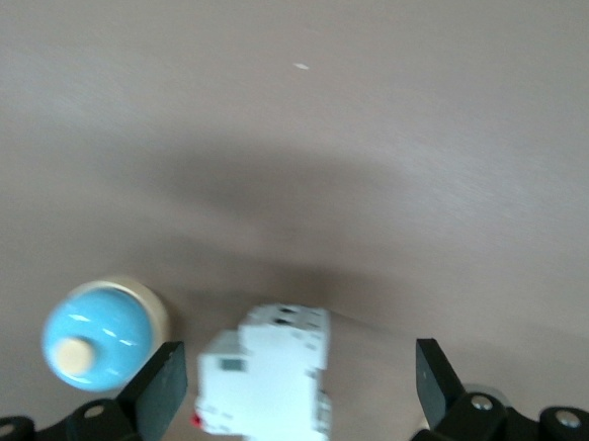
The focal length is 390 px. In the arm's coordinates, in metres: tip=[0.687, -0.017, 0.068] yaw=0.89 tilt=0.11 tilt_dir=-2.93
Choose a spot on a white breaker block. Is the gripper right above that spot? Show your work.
White breaker block: pixel (259, 369)
Spot straight below the gripper: (317, 297)
Gap right in the image ≈ -0.027 m
Gap up in the image ≈ -0.030 m
Image right, in the arm's axes = (cos(yaw), sin(yaw)) = (cos(0.89), sin(0.89)) = (0.629, 0.777)
Image up, in the arm's axes = (-sin(yaw), cos(yaw)) = (-0.777, 0.629)
Move = gap right × image right + gap up × image up = -0.027 × (0.629, 0.777) + (-0.030) × (-0.777, 0.629) = (0.006, -0.040) m
Goal = tip + move = (0.687, -0.017) + (0.006, -0.040) = (0.693, -0.057) m
Distance to move = √(0.006² + (-0.040)²) = 0.040 m
Lined up (within 0.02 m)? 0.040 ≥ 0.02, so no
